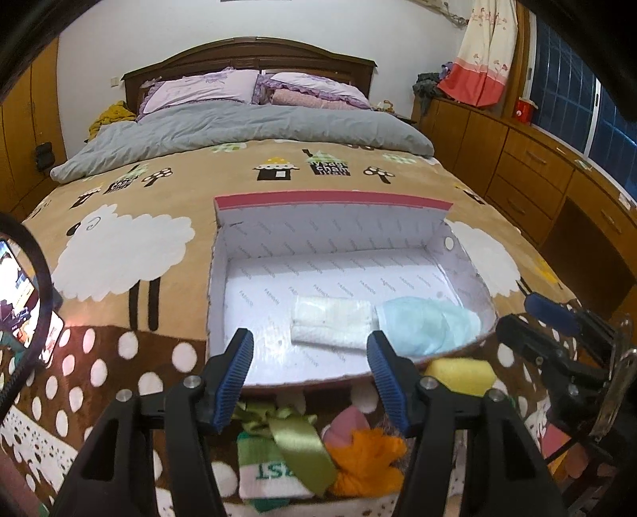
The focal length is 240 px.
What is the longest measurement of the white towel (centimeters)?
Roughly 8.1 cm.
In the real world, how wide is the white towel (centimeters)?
About 4.6 cm, judging by the image.
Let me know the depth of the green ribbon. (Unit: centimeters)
Looks like 12.2 cm.
